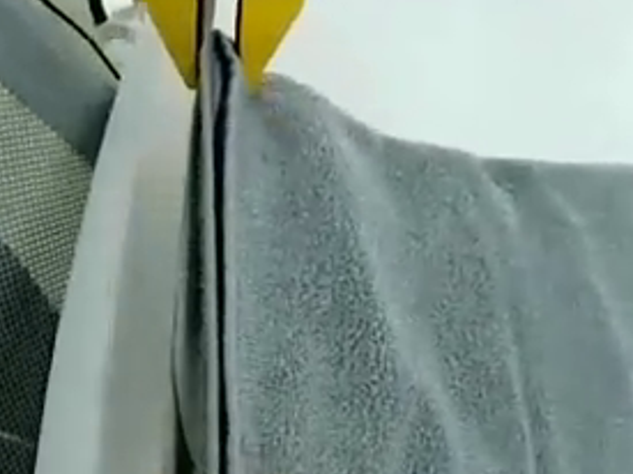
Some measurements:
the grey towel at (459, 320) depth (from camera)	20.7 centimetres
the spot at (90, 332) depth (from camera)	20.0 centimetres
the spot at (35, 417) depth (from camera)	20.1 centimetres
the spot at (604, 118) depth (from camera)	30.3 centimetres
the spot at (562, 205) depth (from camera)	24.3 centimetres
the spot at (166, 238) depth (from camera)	22.5 centimetres
